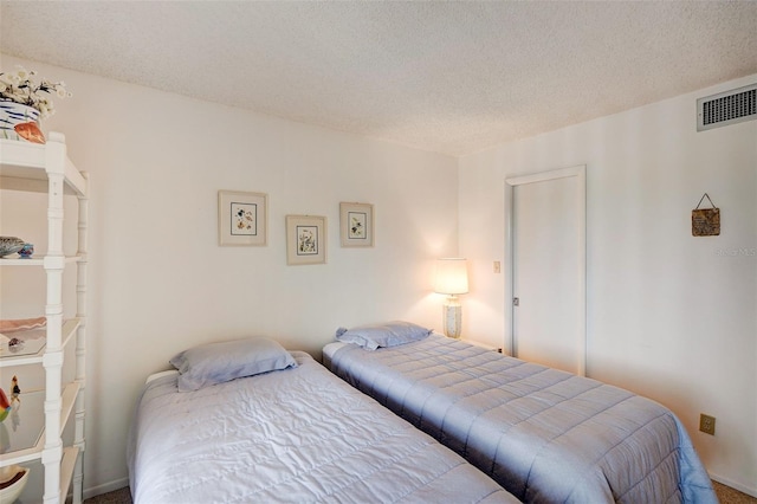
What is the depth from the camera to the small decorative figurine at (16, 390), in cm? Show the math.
Edge pixels: (15, 375), (15, 402)
True size parallel to the image plane ≈ 12.1 cm
Size in pixels = 402 - 375 = 27 px
Focal length ≈ 340 px
Distance = focal length × true size / size in pixels = 340 × 12.1 / 27 = 152.4 cm
